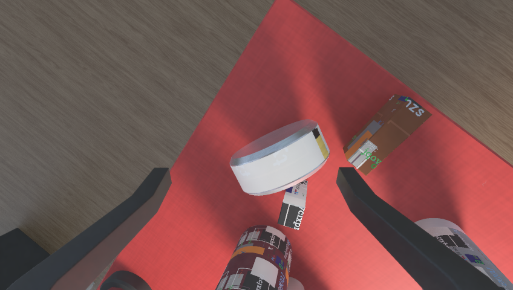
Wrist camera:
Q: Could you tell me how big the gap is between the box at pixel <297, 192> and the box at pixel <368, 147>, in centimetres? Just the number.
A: 5.1
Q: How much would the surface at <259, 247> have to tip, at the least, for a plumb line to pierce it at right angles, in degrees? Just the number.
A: 90
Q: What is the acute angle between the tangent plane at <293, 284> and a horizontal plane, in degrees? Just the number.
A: 76
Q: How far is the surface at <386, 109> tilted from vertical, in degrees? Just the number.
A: 0
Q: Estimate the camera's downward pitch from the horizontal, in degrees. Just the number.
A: 69
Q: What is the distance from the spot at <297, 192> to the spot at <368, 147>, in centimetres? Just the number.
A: 7.6
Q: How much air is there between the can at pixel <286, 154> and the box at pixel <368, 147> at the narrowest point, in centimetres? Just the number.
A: 1.6
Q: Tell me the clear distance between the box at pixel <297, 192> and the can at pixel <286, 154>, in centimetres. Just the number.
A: 1.9
